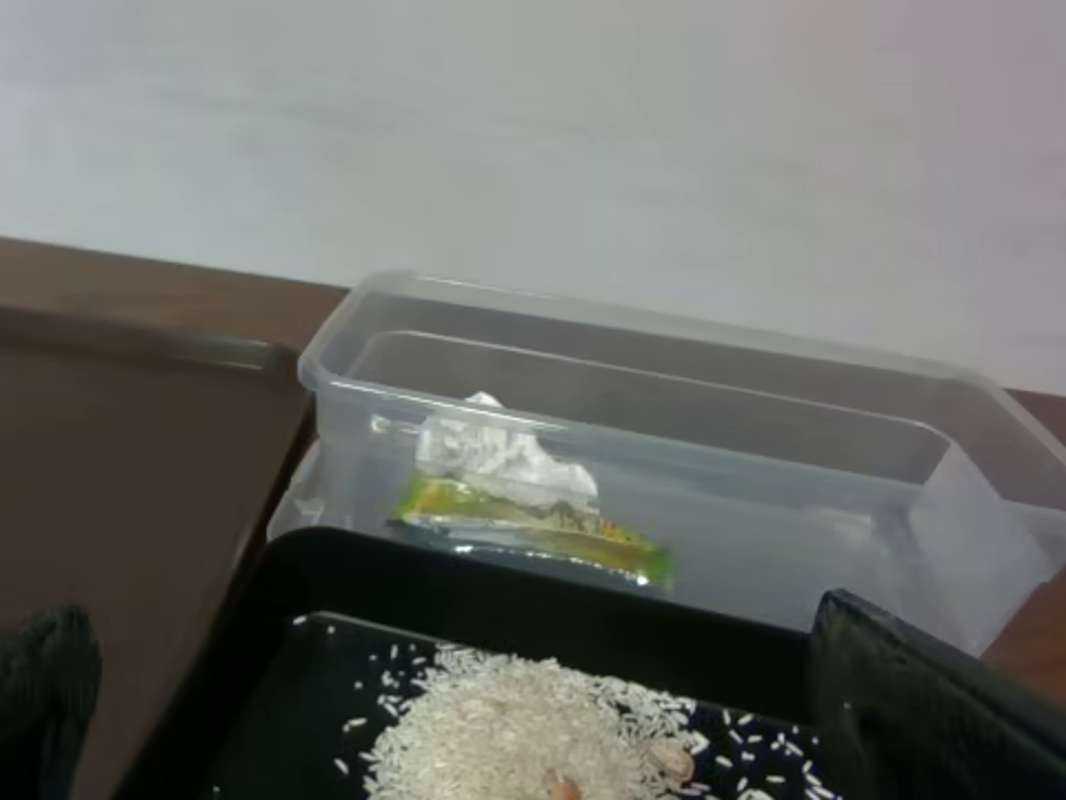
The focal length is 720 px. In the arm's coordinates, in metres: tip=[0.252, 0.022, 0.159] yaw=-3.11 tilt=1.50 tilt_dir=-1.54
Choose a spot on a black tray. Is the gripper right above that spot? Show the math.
Black tray: pixel (249, 741)
Going straight down, the gripper lands: below the image
Gap right in the image ≈ -0.055 m
Gap up in the image ≈ 0.100 m
Image right, in the arm's axes = (cos(yaw), sin(yaw)) = (cos(-3.11), sin(-3.11)) = (-1.000, -0.032)
Image up, in the arm's axes = (-sin(yaw), cos(yaw)) = (0.032, -1.000)
Move = gap right × image right + gap up × image up = -0.055 × (-1.000, -0.032) + 0.100 × (0.032, -1.000) = (0.058, -0.098) m
New position = tip + move = (0.252, 0.022) + (0.058, -0.098) = (0.310, -0.076) m
Length of the move = √(0.058² + (-0.098)²) = 0.114 m
Lined up (within 0.02 m)? 0.114 ≥ 0.02, so no
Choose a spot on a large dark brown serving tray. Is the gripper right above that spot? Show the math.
Large dark brown serving tray: pixel (3, 463)
Going straight down, the gripper lands: below the image
Gap right in the image ≈ -0.219 m
Gap up in the image ≈ 0.245 m
Image right, in the arm's axes = (cos(yaw), sin(yaw)) = (cos(-3.11), sin(-3.11)) = (-1.000, -0.032)
Image up, in the arm's axes = (-sin(yaw), cos(yaw)) = (0.032, -1.000)
Move = gap right × image right + gap up × image up = -0.219 × (-1.000, -0.032) + 0.245 × (0.032, -1.000) = (0.227, -0.238) m
New position = tip + move = (0.252, 0.022) + (0.227, -0.238) = (0.479, -0.216) m
Length of the move = √(0.227² + (-0.238)²) = 0.329 m
Lined up (within 0.02 m)? 0.329 ≥ 0.02, so no
